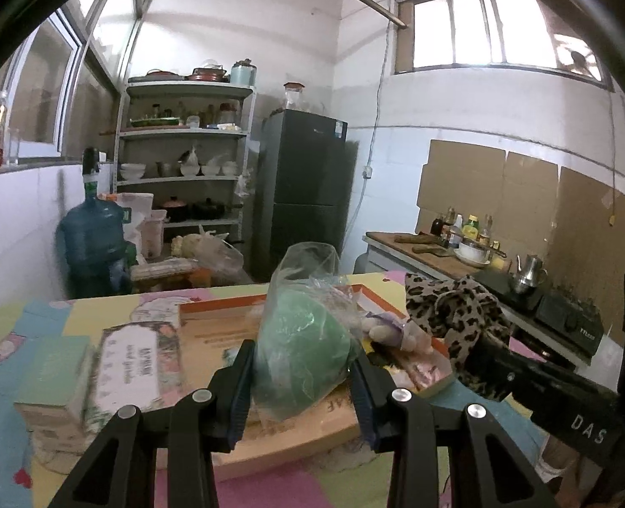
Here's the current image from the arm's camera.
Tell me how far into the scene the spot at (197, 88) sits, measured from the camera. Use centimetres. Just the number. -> 151.8
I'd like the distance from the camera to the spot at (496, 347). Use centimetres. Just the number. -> 11.2
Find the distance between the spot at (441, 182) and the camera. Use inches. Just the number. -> 57.5
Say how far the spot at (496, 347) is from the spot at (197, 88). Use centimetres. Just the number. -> 214.8
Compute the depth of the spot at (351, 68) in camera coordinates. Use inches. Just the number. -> 80.5
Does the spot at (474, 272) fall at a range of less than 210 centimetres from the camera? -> Yes
